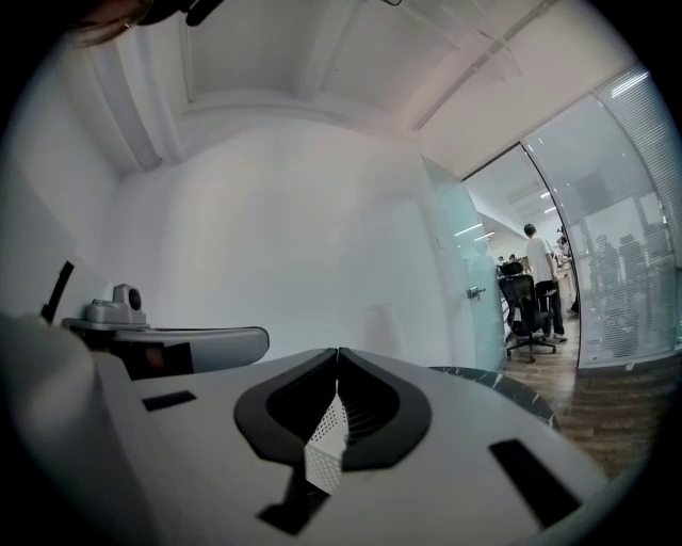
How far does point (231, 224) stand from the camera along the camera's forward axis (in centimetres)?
68.3

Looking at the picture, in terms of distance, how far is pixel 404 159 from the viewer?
1316 mm

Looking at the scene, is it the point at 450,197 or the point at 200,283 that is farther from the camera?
the point at 450,197

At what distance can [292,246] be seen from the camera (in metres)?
0.768

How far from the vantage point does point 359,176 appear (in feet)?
3.414

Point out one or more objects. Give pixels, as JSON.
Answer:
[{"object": "basket", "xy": [323, 447]}]

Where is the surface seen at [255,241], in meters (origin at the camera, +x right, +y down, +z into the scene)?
(-0.413, -0.141, 0.709)

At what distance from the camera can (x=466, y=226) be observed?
4.497 ft

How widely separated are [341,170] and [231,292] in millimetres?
996

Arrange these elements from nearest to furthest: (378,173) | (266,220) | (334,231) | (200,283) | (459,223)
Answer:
(200,283), (266,220), (334,231), (378,173), (459,223)

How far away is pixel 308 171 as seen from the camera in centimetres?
90.3

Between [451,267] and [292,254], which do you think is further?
[451,267]

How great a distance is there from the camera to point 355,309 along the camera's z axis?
0.807 metres

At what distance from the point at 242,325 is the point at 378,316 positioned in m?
0.563

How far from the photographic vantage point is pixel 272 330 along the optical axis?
0.648 m

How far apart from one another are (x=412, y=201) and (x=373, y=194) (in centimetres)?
38.9

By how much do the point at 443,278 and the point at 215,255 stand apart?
144.4 cm

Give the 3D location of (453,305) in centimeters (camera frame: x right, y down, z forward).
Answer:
(86.1, 26.6, 108.3)
